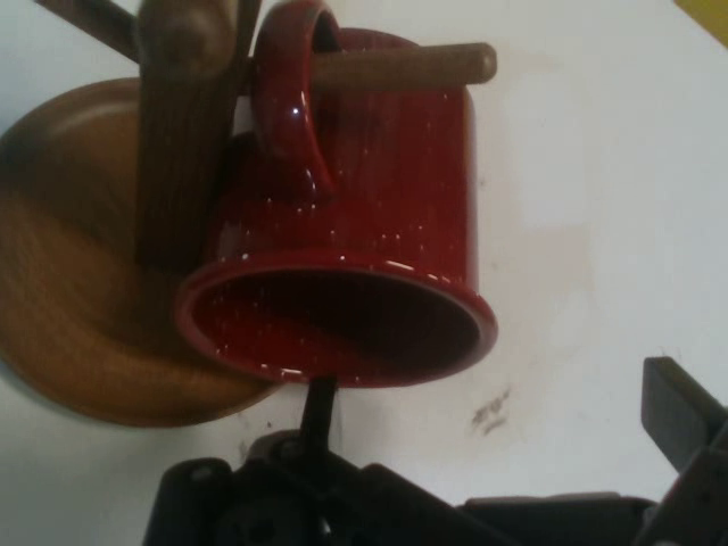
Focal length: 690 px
In real life, the peg @ (399, 67) is about 4.2 centimetres long.
Between the peg @ (399, 67) and the red mug @ (364, 228), the distance is 4.1 centimetres.
The red mug @ (364, 228) has a depth from the camera of 17.7 centimetres.
